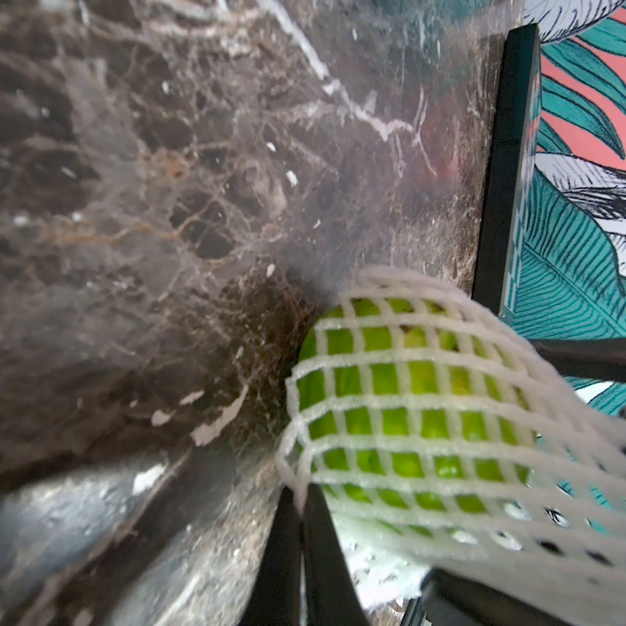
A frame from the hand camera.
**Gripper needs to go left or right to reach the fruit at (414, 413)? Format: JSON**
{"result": "right"}

